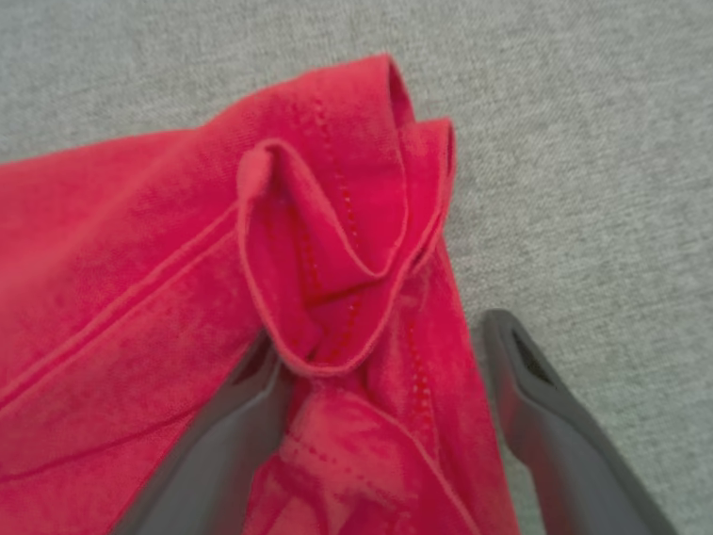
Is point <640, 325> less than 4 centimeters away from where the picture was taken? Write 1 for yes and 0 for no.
0
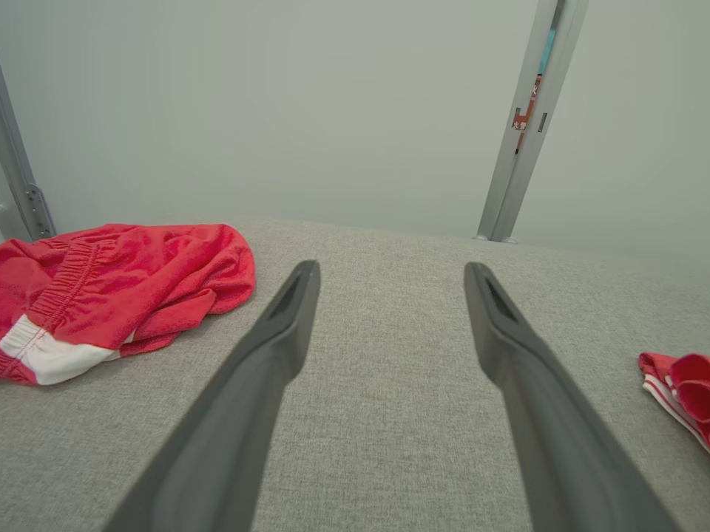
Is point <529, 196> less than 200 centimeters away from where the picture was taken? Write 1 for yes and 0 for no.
1
